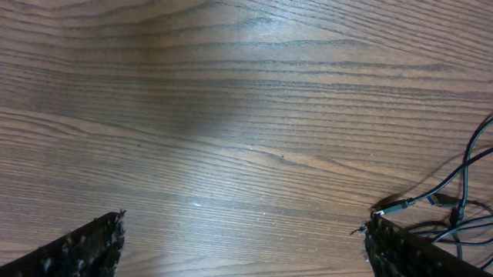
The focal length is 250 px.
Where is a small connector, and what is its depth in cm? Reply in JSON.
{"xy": [399, 205], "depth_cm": 30.8}
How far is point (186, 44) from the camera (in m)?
0.213
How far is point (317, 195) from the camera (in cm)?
29.3
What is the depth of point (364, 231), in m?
0.326
